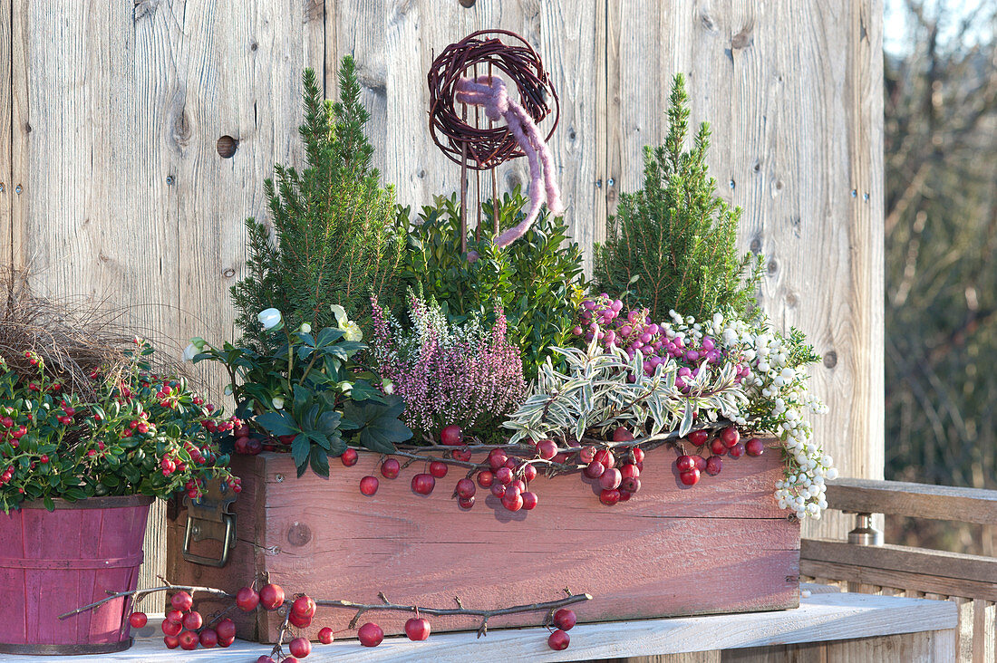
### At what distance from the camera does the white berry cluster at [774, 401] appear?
About 164.9 cm from the camera.

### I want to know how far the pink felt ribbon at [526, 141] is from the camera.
Close to 161.0 cm.

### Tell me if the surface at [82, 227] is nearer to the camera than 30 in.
No.

